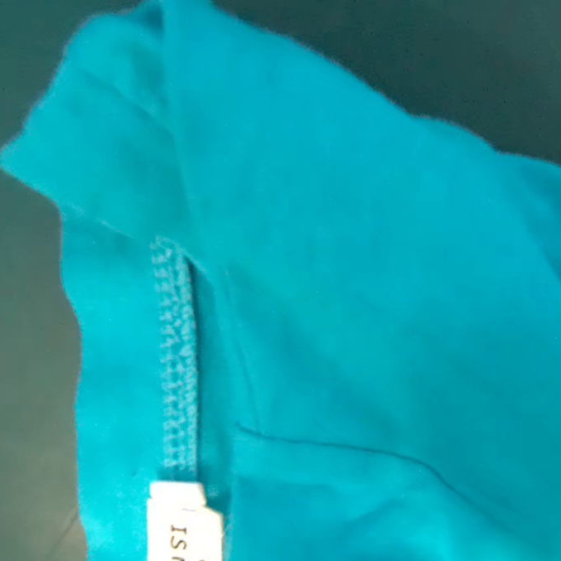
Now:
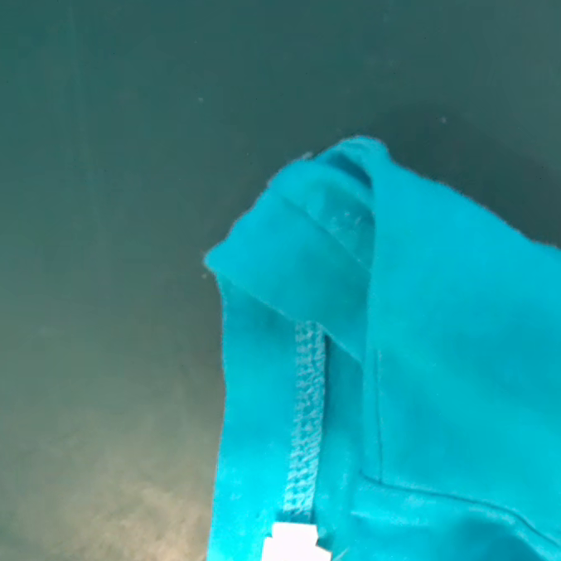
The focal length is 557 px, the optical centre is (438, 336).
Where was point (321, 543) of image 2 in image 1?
[212, 503]
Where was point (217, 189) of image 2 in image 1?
[37, 65]
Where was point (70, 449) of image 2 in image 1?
out of view
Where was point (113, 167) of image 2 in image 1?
out of view
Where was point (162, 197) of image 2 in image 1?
out of view
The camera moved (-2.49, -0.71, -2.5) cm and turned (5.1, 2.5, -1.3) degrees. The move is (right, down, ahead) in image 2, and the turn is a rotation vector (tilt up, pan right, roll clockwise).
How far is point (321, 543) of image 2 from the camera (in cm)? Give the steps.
In image 1: (212, 503)
Lens distortion: small, but non-square pixels can throw off triangulation
Depth ≈ 13.2 cm
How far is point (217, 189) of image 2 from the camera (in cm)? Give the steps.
In image 1: (37, 65)
Lens distortion: small, but non-square pixels can throw off triangulation
Depth ≈ 12.3 cm
